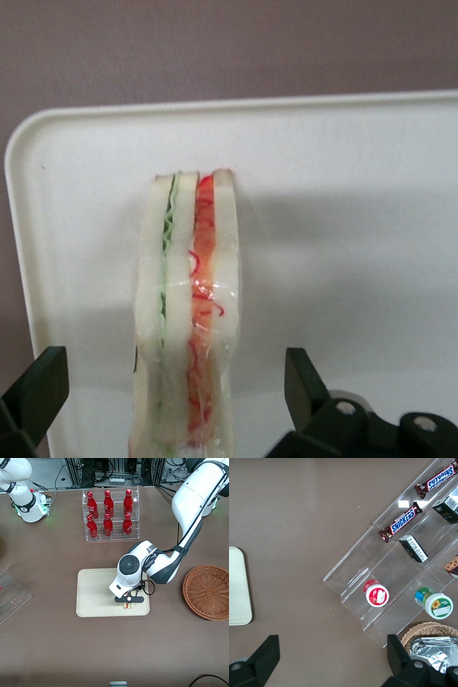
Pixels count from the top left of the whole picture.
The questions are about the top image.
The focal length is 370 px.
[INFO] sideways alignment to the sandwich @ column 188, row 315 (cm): right 0.4
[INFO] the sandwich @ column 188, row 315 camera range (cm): 15.5
